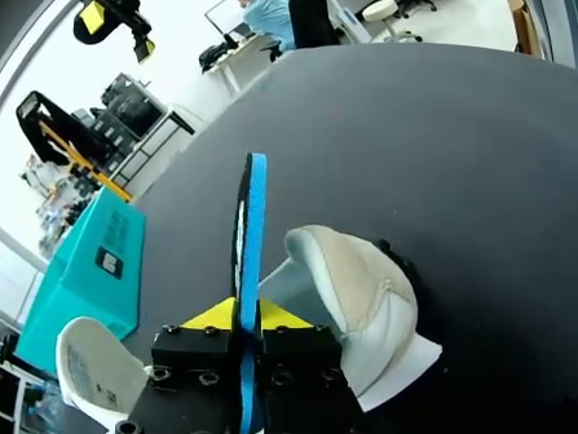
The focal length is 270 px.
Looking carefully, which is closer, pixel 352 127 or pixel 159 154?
pixel 352 127

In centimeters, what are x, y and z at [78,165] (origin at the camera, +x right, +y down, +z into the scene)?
(-213.7, -49.4, 215.3)

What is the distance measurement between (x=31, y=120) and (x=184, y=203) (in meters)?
2.216

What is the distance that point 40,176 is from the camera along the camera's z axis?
2.284 meters

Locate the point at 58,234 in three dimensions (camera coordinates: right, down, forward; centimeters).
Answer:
(-267.4, 27.2, 237.9)

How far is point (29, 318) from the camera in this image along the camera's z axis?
1.200 ft

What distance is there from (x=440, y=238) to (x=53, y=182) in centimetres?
369.9

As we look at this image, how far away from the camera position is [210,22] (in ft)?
7.554

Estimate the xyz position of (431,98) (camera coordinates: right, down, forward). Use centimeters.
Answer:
(18.1, -13.9, 28.2)

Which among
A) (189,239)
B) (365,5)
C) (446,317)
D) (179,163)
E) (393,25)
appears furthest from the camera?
(365,5)

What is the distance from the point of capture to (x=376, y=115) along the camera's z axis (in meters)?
0.330

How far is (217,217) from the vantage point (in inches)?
16.26

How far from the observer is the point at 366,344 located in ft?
0.298

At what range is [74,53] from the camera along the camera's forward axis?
72.66 inches

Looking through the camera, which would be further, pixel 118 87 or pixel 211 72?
pixel 211 72

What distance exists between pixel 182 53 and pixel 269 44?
1.113m

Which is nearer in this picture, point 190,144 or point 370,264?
point 370,264

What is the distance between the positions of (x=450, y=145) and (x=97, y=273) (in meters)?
0.506

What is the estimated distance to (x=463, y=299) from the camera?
0.155 m

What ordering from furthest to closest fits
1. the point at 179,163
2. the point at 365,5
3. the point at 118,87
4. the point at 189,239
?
the point at 365,5, the point at 118,87, the point at 179,163, the point at 189,239

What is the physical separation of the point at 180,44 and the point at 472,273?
3.088 meters

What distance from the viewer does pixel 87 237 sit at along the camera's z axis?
15.20 inches

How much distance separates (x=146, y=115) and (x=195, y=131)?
0.656 metres
